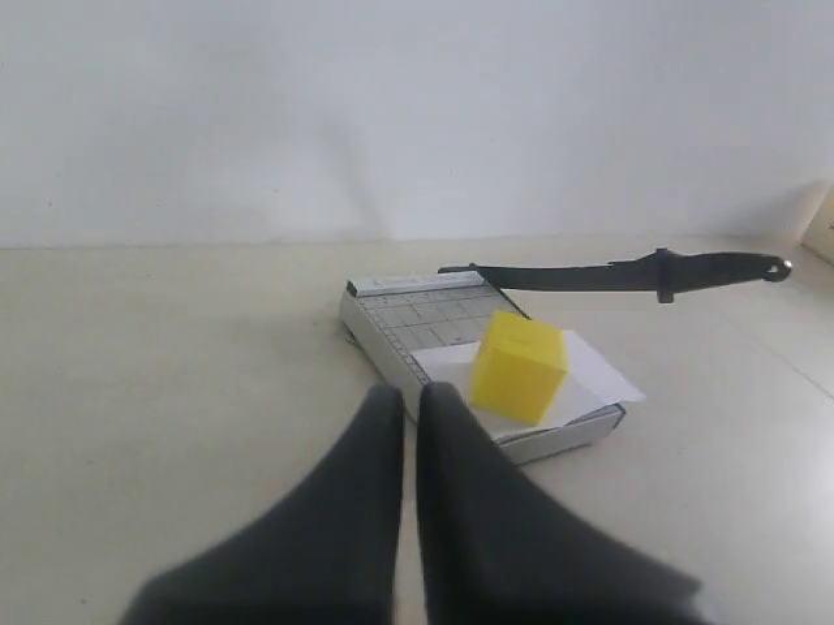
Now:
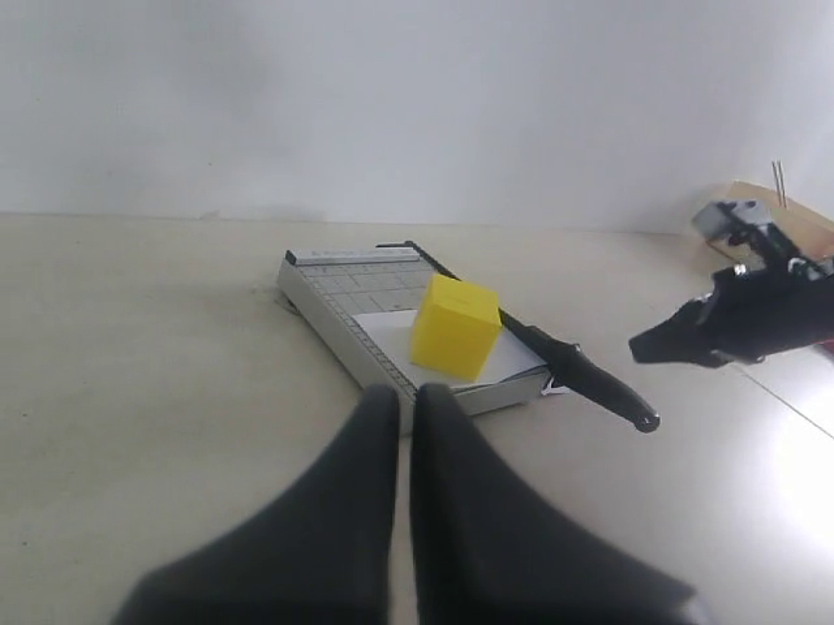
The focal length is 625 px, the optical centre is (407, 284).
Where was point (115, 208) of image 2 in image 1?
[185, 238]
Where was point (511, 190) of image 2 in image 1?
[583, 199]
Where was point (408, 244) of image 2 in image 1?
[472, 267]
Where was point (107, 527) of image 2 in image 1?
hidden
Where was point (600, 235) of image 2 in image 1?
[681, 241]
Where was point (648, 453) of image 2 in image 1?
[728, 500]
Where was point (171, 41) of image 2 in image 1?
[234, 77]
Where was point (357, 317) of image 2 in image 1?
[417, 353]
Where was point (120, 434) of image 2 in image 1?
[183, 482]
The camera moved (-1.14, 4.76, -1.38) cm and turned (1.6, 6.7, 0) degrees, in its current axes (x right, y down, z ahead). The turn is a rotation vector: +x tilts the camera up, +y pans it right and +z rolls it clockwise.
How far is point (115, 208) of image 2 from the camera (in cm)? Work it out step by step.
Match in image 1: (185, 238)
Lens distortion: small
Corrected for the turn = (185, 238) rotated by (-1.6, -6.7, 0) degrees = (99, 254)
Disparity in y = 254 - 208 = 46 px
Pixels from centre = 254 - 284 = -30 px
Depth = (focal length * move down - pixels from centre * move ahead) / disparity = (625 * 4.76 - (-30) * (-1.38)) / 46 = (2975 - 41.4) / 46 = 2933.6 / 46 = 63.8 cm
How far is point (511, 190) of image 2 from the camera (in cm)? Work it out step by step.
Match in image 1: (583, 199)
Lens distortion: small
Corrected for the turn = (583, 199) rotated by (-1.6, -6.7, 0) degrees = (506, 219)
Disparity in y = 219 - 190 = 29 px
Pixels from centre = 219 - 284 = -65 px
Depth = (focal length * move down - pixels from centre * move ahead) / disparity = (625 * 4.76 - (-65) * (-1.38)) / 29 = (2975 - 89.7) / 29 = 2885.3 / 29 = 99.5 cm
